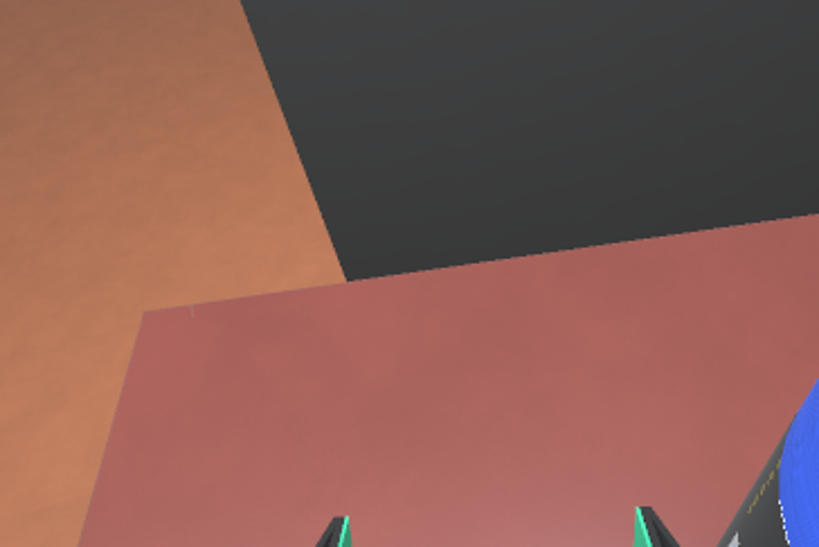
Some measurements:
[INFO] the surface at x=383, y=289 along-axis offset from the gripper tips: 16 cm
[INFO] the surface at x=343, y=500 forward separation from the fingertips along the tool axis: 7 cm
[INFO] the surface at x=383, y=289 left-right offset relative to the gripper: left by 5 cm
